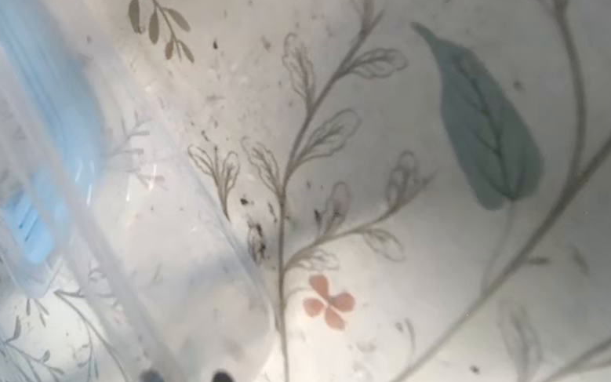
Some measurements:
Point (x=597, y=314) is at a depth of 10.9 centimeters.
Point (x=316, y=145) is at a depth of 12.1 centimeters.
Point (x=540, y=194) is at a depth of 10.7 centimeters.
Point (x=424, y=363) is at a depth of 12.5 centimeters.
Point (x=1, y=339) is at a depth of 20.0 centimeters.
